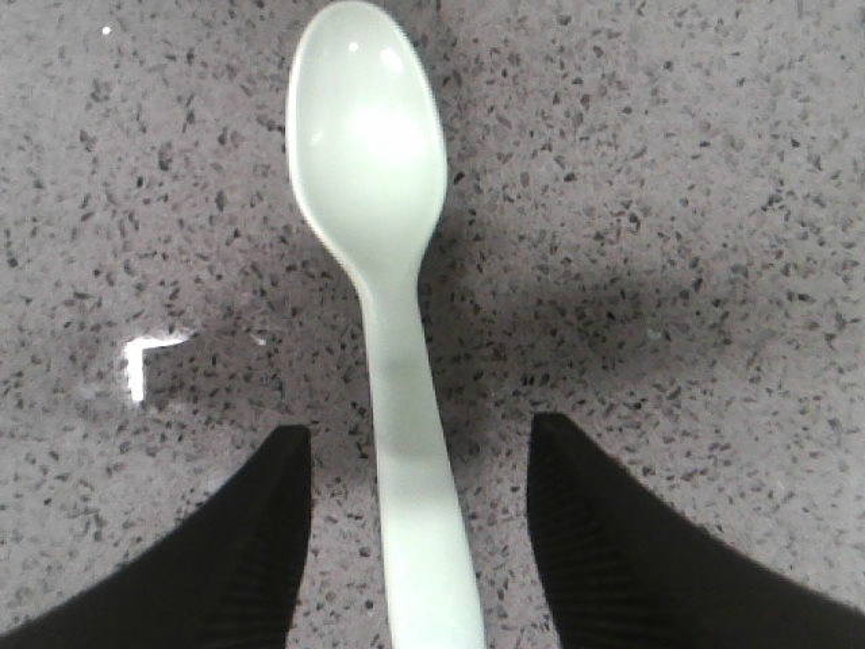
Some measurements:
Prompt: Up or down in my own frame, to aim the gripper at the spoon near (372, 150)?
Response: up

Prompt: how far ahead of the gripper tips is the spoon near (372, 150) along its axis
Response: around 0.038 m

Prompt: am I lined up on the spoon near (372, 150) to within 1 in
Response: no

